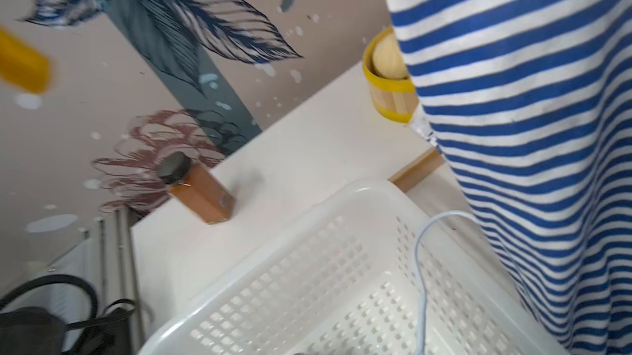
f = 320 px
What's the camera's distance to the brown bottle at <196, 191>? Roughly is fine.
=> About 43 centimeters
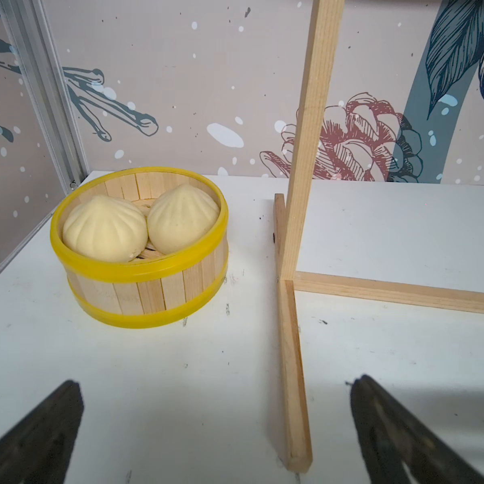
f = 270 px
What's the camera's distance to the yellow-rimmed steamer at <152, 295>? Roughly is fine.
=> About 22 centimeters
